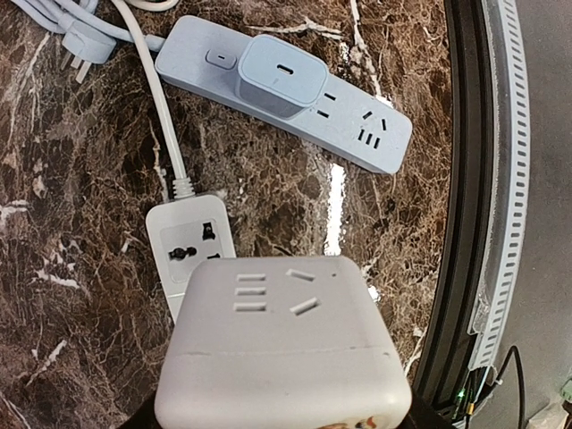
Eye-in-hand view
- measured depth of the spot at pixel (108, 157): 0.185 metres
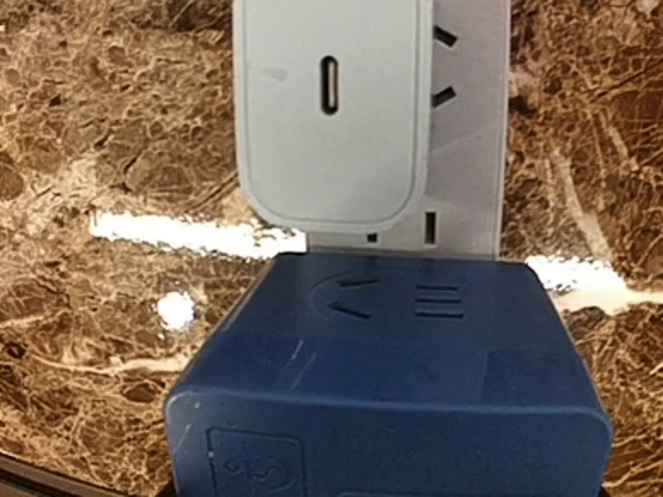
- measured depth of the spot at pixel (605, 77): 0.132 metres
